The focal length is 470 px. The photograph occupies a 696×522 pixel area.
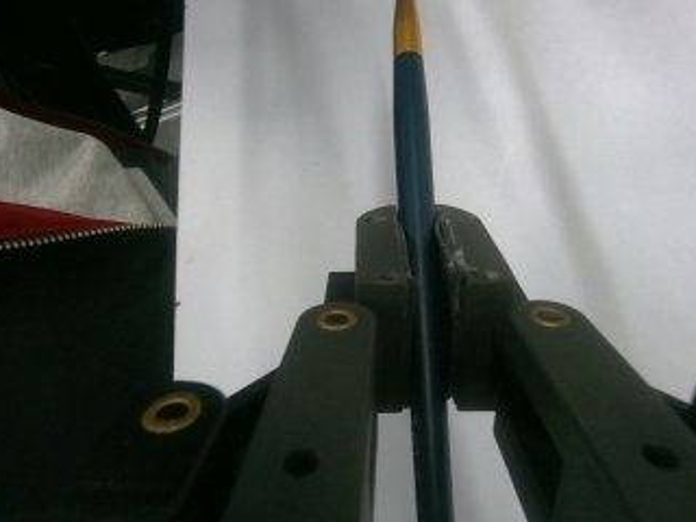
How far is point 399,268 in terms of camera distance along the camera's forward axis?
83mm

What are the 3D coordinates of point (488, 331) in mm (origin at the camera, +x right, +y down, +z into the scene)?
(24, 12, 78)

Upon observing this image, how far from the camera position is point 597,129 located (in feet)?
0.54

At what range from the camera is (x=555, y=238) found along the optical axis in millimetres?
154

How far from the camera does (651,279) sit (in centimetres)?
13.8

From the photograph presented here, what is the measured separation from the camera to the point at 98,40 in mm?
1344

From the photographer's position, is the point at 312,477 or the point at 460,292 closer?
the point at 312,477

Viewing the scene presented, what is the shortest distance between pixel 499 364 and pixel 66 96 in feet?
1.52

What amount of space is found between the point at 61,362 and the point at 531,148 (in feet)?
0.63

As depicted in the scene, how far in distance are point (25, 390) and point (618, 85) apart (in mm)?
242

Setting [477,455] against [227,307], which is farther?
[227,307]

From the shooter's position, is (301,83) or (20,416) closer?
(20,416)

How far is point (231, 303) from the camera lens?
0.617ft

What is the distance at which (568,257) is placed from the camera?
0.490ft

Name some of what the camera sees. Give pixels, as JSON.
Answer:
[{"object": "pen", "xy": [414, 131]}]

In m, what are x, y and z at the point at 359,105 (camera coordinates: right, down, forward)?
(0.006, -0.069, 0.210)

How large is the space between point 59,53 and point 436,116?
1.168 feet

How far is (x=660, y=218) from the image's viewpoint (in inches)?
5.68
